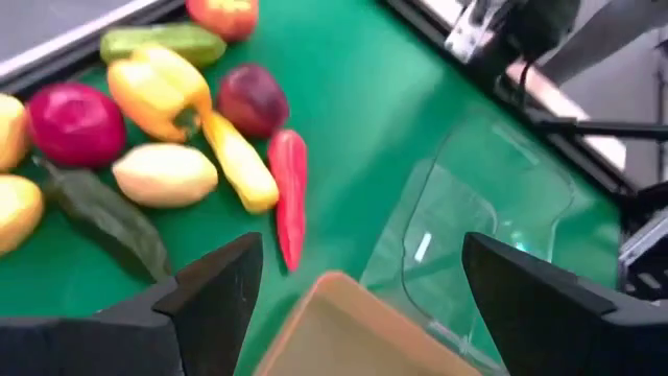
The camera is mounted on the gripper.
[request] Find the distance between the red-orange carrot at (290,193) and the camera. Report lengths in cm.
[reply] 34.6 centimetres
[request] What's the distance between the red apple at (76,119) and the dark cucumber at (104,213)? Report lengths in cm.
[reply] 7.8 centimetres
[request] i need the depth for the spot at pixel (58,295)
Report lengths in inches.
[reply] 10.5 inches
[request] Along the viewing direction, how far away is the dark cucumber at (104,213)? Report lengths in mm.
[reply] 271 millimetres
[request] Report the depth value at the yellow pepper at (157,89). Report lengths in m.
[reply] 0.291 metres
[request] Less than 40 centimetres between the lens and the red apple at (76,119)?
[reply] yes
